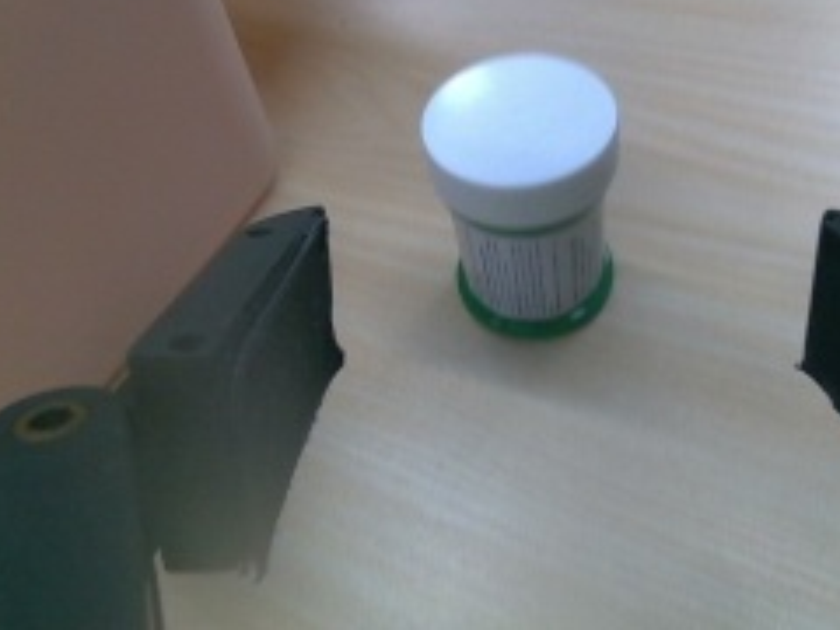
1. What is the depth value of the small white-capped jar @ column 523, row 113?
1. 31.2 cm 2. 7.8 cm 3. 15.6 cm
3
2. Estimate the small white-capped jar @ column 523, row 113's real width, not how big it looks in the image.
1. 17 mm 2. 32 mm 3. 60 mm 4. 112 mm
2
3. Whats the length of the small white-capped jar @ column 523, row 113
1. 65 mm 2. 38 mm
1
